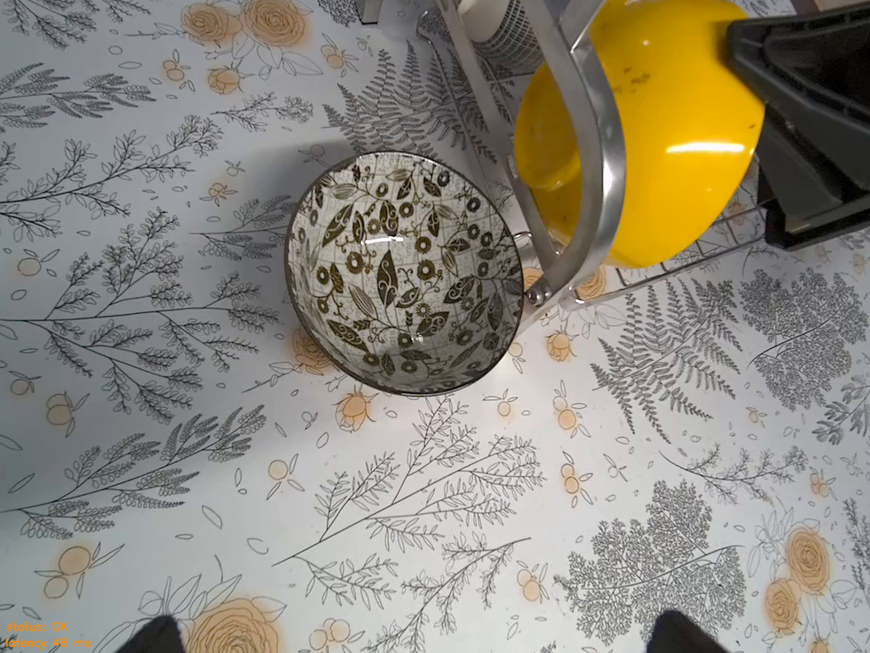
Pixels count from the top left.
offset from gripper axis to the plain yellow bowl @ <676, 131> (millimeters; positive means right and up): 97, 79
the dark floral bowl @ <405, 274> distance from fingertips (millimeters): 208
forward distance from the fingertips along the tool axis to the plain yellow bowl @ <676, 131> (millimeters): 130
